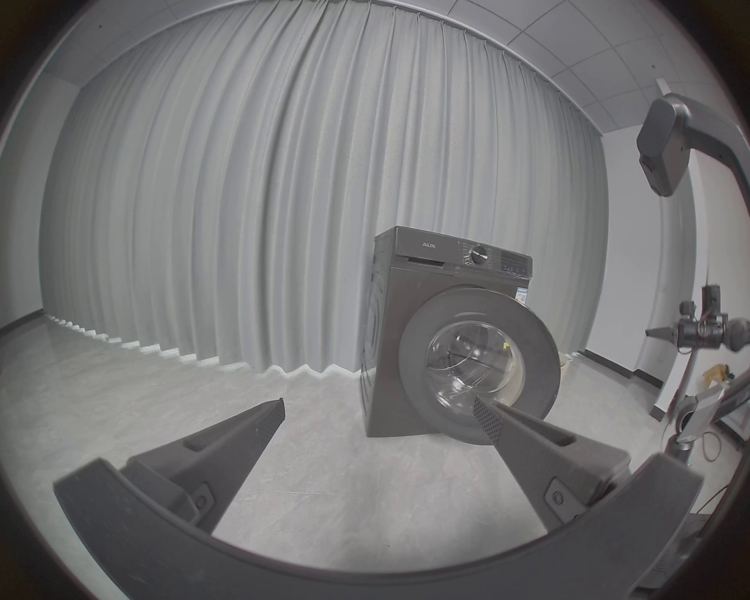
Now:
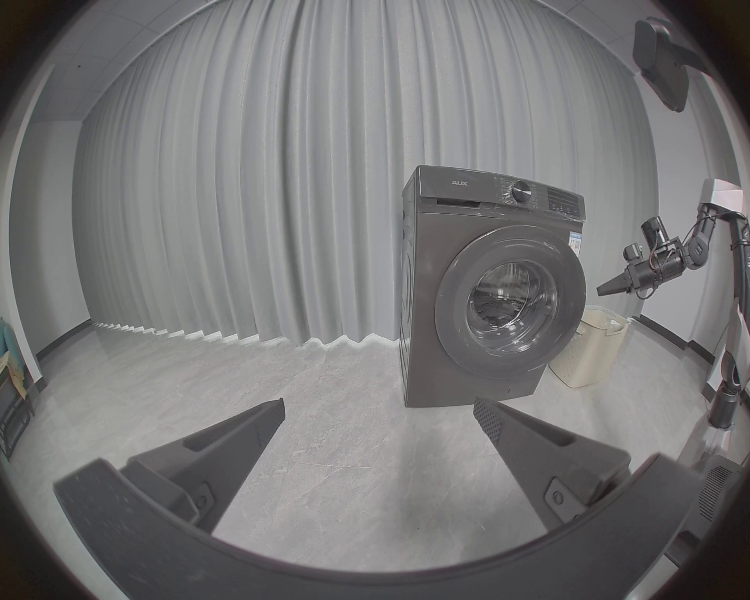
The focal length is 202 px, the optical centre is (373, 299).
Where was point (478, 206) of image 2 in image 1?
[442, 266]
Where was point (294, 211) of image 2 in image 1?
[270, 240]
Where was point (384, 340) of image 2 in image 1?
[345, 371]
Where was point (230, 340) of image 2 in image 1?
[187, 359]
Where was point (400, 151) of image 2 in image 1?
[378, 198]
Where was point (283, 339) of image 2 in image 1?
[244, 365]
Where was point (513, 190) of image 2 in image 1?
[473, 253]
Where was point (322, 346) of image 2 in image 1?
[284, 374]
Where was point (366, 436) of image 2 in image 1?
[332, 465]
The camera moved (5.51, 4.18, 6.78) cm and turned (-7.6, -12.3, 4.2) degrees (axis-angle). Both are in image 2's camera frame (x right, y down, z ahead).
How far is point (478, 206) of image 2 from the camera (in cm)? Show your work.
Same point in image 1: (442, 266)
Lens distortion: too large to triangulate
Estimated depth ~ 47.0 cm
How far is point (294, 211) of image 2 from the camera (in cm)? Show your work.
Same point in image 1: (270, 240)
Lens distortion: too large to triangulate
Estimated depth ~ 97.5 cm
